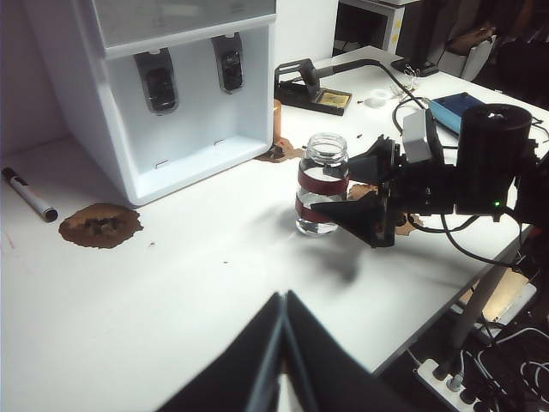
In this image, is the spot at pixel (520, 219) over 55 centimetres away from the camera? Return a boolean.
false
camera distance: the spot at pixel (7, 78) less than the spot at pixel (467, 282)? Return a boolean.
false
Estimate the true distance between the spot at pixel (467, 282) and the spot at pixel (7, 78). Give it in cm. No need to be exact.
73 centimetres
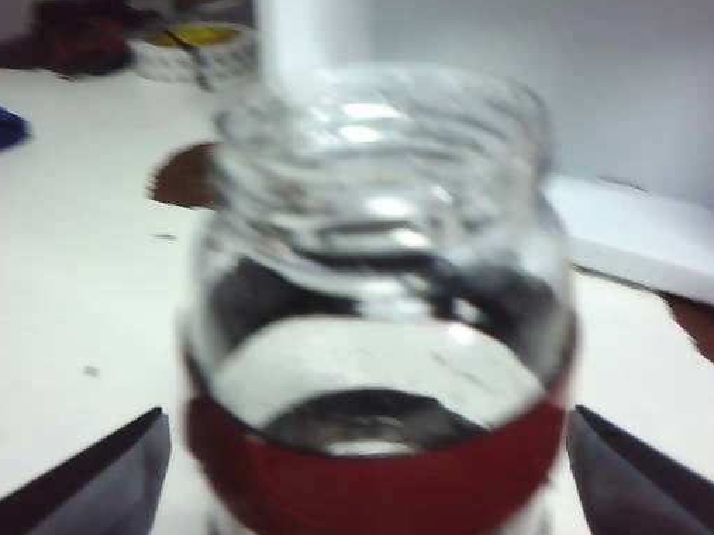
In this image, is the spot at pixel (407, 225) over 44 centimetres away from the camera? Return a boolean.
false
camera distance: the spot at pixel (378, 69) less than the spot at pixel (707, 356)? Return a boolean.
false
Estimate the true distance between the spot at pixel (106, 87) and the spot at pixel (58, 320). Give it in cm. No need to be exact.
34 centimetres
